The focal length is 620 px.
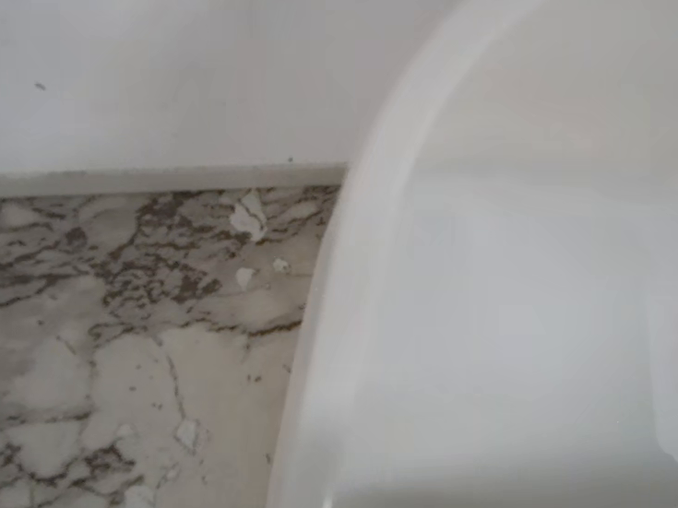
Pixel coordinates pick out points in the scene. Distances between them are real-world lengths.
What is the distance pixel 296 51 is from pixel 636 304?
0.10m

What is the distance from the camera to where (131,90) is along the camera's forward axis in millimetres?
120

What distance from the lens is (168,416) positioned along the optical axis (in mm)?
132

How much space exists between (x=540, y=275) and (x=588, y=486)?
0.160 feet

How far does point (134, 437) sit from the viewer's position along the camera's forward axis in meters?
0.13

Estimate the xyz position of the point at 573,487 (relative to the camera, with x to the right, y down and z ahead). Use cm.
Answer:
(5.5, 5.1, 15.0)

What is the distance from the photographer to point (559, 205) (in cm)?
14.8

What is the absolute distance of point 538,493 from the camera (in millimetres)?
147

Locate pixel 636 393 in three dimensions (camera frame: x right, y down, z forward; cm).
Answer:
(7.2, 3.2, 15.6)

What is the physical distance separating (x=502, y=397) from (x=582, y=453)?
0.03m

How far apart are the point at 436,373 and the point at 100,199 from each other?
0.08 metres

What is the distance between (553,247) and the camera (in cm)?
14.8

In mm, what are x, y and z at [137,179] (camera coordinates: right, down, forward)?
(-41, -14, 124)

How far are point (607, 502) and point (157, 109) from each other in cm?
13.3

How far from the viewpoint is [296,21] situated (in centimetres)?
13.1

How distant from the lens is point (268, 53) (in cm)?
12.9

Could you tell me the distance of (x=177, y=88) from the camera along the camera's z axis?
0.12 m
